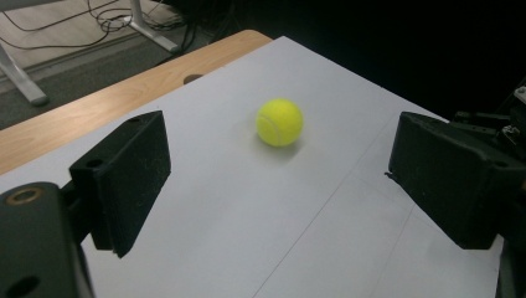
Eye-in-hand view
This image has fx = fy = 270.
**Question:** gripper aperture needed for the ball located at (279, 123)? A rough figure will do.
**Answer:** Around 6 cm, I'd say.

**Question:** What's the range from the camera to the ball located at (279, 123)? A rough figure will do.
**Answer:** Estimated at 35 cm.

